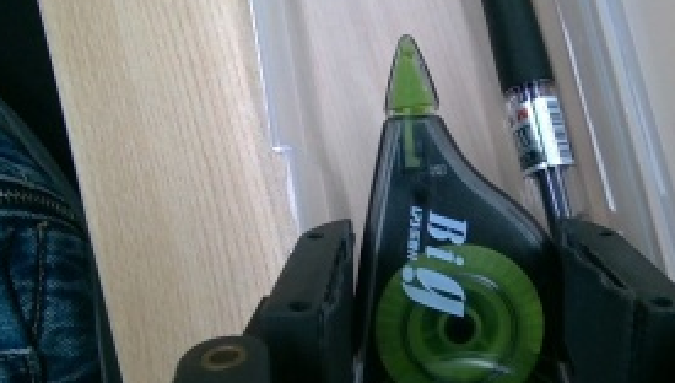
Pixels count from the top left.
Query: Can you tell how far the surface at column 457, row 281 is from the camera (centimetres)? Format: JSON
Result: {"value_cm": 8.3}
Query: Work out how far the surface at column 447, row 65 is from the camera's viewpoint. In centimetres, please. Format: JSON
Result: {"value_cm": 13.0}
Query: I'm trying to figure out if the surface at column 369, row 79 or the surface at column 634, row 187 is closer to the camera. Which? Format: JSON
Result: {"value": "surface at column 634, row 187"}
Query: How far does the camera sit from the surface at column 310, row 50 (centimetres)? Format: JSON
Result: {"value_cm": 14.0}
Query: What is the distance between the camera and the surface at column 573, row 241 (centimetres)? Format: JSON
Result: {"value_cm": 8.2}
